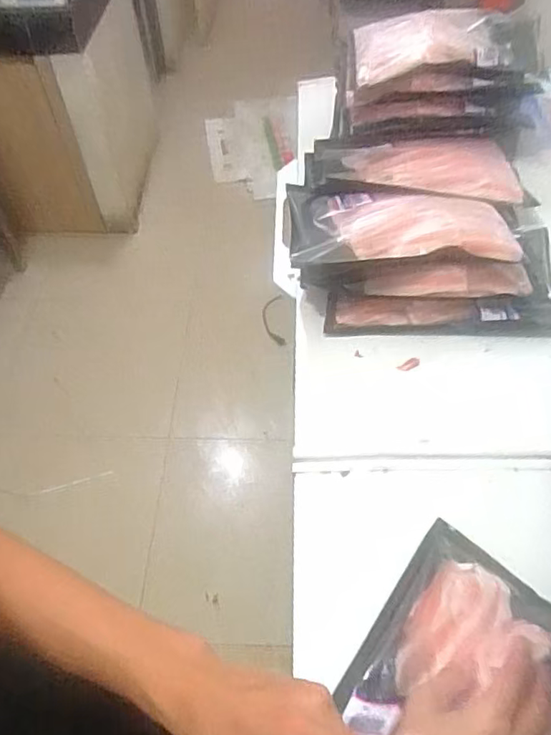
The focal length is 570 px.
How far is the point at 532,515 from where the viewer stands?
0.58 meters

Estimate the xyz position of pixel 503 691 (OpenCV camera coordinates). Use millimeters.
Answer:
(172, 244, 429)

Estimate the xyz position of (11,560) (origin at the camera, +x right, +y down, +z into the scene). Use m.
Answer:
(-0.194, 0.142, 0.417)

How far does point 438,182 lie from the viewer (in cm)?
82.9

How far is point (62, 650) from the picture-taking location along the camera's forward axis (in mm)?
384

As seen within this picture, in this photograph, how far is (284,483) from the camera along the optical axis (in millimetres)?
1679

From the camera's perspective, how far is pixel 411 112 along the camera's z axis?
0.85 m

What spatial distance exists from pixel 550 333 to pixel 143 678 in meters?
0.58

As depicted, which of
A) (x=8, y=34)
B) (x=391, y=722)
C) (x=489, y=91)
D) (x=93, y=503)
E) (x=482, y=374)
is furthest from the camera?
(x=8, y=34)

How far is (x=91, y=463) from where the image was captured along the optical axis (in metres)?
1.74

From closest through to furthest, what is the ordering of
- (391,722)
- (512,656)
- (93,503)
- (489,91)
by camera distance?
(391,722) → (512,656) → (489,91) → (93,503)

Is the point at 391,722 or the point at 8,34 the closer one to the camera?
the point at 391,722

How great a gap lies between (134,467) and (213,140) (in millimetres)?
1657

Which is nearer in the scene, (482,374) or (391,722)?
(391,722)

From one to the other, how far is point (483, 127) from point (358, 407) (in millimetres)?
503

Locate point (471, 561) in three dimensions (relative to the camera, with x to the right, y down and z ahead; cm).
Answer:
(18.1, 17.9, 52.5)

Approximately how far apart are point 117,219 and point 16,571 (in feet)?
7.10

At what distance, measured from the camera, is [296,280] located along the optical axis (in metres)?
0.80

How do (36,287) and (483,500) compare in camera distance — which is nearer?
(483,500)

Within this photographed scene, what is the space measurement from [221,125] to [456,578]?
2578mm

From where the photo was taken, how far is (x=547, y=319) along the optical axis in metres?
0.69

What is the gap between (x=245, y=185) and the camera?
2.60 metres

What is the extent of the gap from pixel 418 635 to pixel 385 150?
2.194ft
